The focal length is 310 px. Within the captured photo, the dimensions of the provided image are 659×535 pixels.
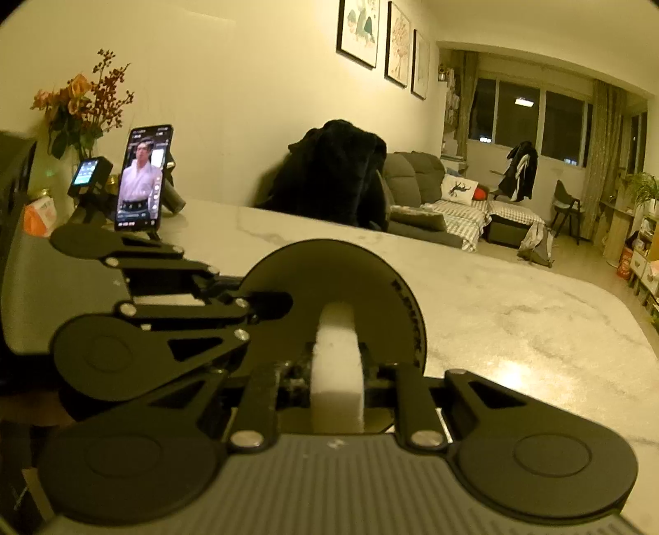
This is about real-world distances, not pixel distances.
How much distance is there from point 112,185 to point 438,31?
4.303 m

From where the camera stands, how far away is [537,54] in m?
2.550

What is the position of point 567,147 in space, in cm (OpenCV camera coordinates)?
(387.2, -220.5, 373.9)

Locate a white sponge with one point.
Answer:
(336, 362)

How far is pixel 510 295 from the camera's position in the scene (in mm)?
365

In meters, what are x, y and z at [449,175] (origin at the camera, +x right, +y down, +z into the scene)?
(1.342, -1.237, 3.380)

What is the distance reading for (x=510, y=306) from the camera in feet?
1.109

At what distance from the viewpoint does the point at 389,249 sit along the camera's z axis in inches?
19.60

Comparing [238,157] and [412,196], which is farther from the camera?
[412,196]

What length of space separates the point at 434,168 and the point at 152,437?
3.424m

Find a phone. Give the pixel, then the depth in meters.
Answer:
(142, 177), 0.387 meters

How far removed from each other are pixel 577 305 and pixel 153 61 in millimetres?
1240

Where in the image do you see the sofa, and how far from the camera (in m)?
[416,181], 2.609 m

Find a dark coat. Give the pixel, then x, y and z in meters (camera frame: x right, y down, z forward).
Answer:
(334,173), at (-0.013, -0.409, 1.150)

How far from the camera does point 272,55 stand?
1111 millimetres

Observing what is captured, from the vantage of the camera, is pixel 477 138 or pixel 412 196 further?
pixel 477 138

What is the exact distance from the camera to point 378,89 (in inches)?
81.68

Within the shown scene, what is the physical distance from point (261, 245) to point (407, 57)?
9.573 feet

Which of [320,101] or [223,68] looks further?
[320,101]

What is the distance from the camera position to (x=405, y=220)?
54.26 inches

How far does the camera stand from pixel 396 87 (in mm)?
2330
